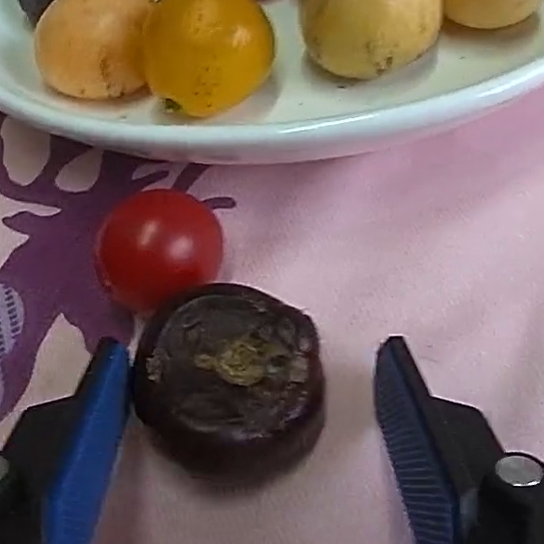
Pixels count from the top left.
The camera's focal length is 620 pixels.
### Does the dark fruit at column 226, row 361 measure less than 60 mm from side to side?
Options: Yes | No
Yes

